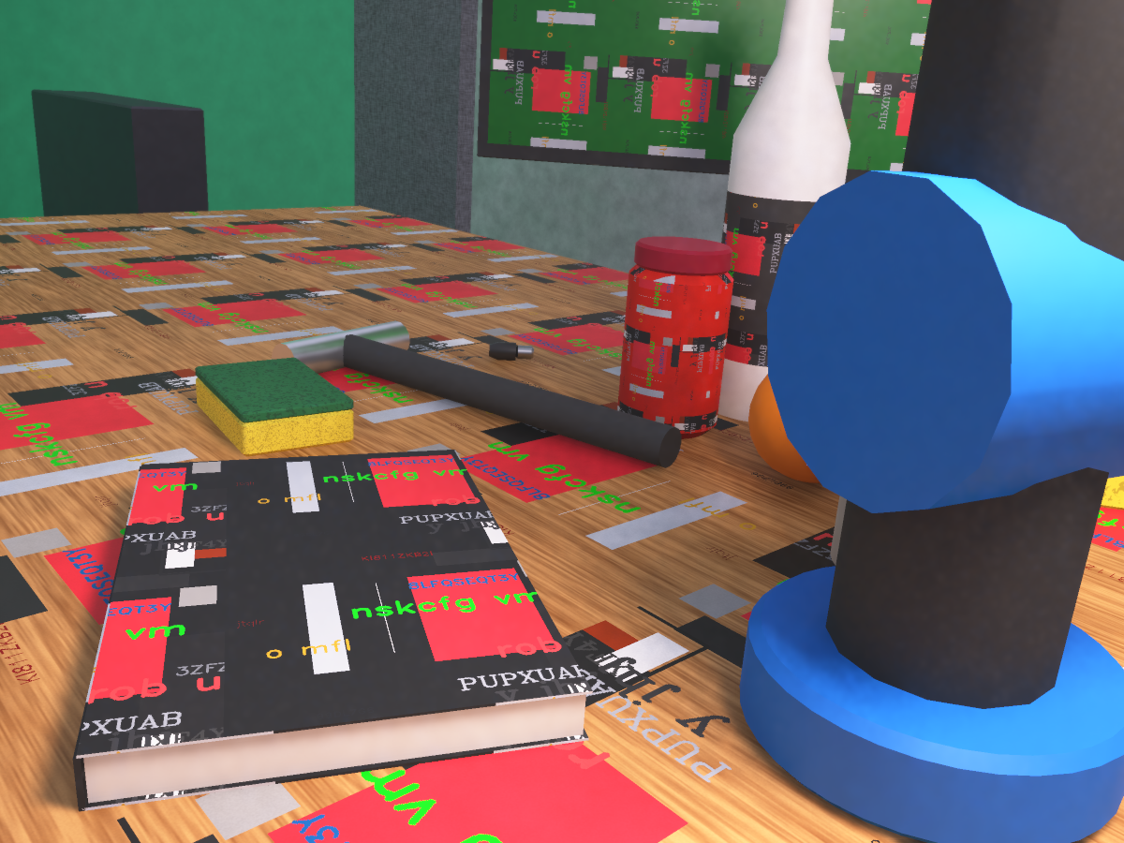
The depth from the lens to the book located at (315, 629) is 36 centimetres.
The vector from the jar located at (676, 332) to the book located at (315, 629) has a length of 33 centimetres.
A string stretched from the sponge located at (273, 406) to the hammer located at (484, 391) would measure 14 centimetres.
